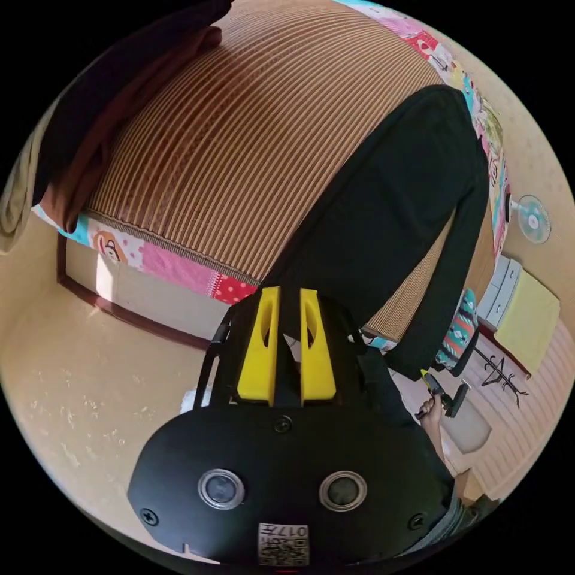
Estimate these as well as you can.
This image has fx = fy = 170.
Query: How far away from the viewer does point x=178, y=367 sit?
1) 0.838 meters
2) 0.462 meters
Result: 1
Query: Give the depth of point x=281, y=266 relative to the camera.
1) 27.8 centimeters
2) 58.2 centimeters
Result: 1
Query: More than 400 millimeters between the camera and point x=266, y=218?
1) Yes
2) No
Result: 2
